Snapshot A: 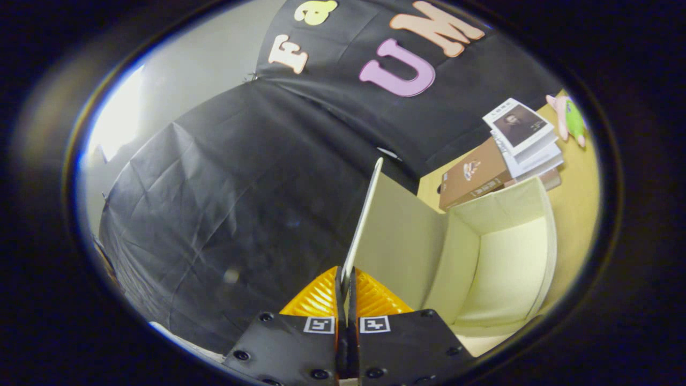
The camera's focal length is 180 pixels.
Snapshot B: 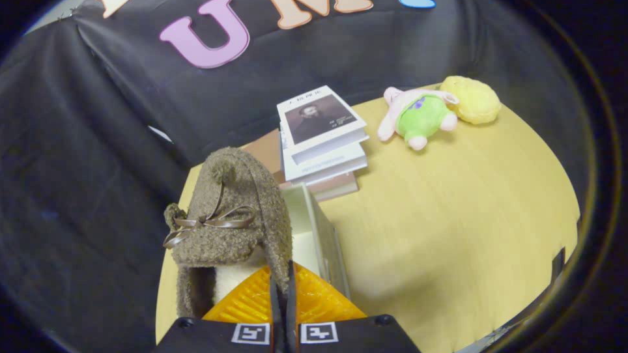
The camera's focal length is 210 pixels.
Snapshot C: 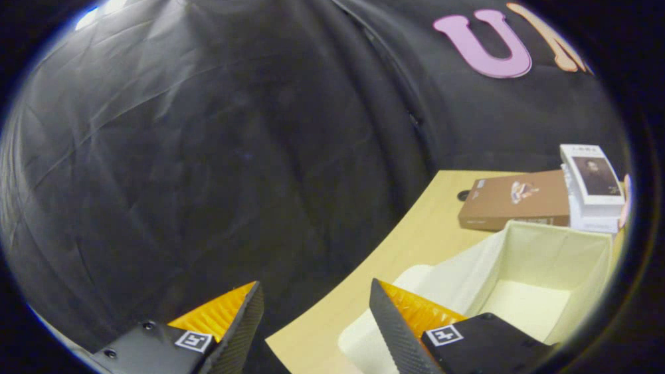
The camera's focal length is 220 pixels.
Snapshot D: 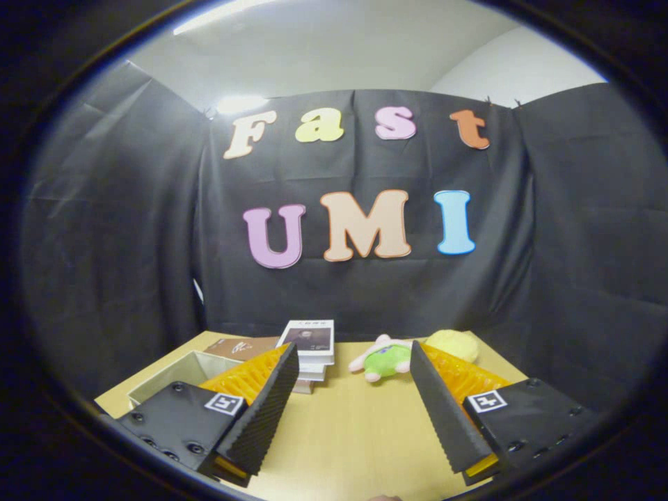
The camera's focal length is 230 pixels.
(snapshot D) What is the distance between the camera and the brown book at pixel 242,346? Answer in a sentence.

The camera sees the brown book at pixel 242,346 at a depth of 64.9 cm.

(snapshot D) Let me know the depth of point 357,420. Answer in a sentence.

Point 357,420 lies at roughly 36.3 cm from the camera.

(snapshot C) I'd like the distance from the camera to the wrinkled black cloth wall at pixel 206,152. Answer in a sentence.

The wrinkled black cloth wall at pixel 206,152 sits 40.9 cm from the camera.

